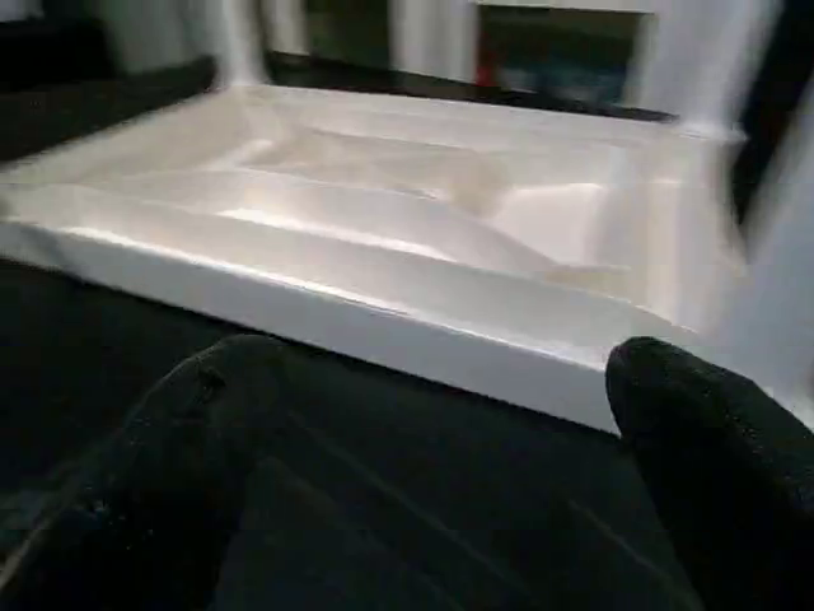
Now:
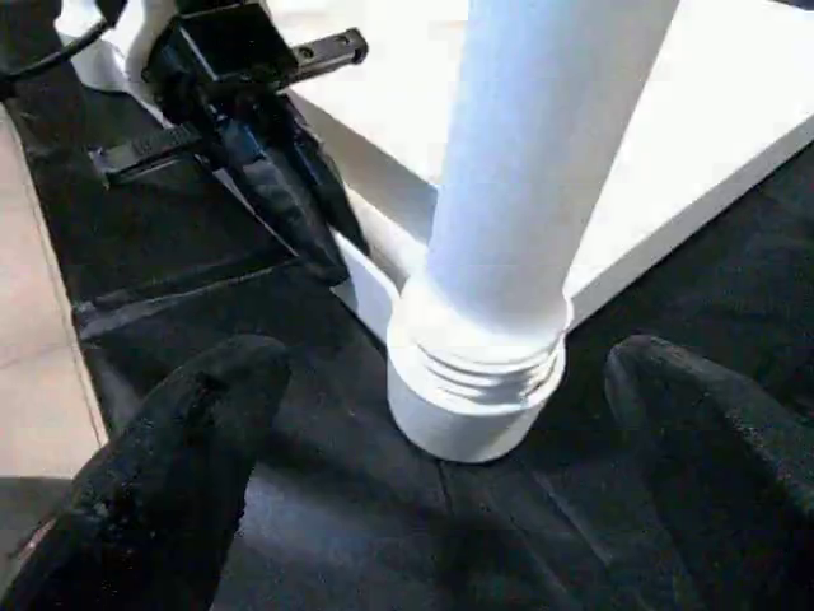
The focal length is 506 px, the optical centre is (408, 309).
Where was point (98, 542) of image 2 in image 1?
on the gripper
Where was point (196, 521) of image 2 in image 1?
on the gripper
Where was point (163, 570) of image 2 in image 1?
on the gripper
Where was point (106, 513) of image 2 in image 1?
on the gripper
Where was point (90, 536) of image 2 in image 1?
on the gripper
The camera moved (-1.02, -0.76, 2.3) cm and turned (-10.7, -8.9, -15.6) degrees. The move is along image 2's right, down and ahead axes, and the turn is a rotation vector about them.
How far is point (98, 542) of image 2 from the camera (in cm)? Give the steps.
Same point in image 1: it moves with the camera, so can't triangulate
Depth by eye ≈ 5.2 cm
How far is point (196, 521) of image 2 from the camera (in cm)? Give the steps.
Same point in image 1: it moves with the camera, so can't triangulate
Depth by eye ≈ 6.8 cm
